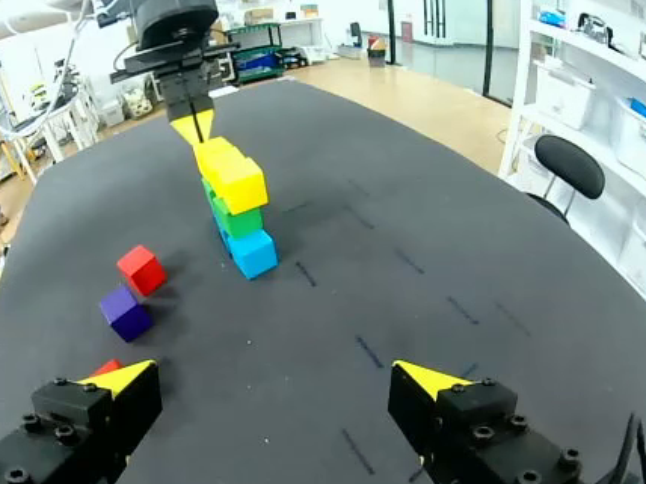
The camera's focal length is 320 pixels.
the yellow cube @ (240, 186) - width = 38 mm
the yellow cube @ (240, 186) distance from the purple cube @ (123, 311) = 134 mm
